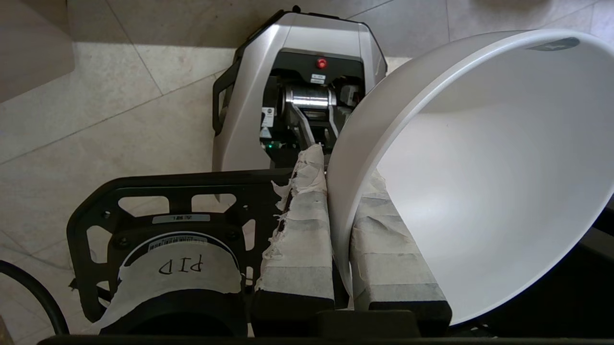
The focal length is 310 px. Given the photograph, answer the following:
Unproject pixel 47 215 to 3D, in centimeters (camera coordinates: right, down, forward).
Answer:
(-93.3, 13.7, 111.0)

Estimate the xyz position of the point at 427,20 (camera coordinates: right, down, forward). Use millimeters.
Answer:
(446, -586, 1158)

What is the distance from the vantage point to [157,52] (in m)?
0.972

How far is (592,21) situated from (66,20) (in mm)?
1988

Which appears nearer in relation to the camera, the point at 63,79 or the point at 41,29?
the point at 41,29

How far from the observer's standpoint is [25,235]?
3.683 ft

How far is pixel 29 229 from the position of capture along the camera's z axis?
1.116 metres

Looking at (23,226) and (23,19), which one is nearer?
(23,19)

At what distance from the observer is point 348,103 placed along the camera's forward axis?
1021 mm

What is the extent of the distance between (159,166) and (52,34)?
493 millimetres

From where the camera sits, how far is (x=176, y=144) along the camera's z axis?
3.667 ft

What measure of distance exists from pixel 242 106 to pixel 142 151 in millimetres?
469

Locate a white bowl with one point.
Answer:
(479, 167)

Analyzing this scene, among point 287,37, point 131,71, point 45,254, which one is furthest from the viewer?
point 45,254

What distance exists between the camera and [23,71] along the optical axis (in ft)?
2.112

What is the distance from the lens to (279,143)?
3.649ft

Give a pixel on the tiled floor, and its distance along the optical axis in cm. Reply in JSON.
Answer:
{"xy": [120, 119], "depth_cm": 103.0}

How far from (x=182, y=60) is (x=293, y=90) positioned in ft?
1.251

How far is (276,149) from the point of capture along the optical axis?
1097 mm
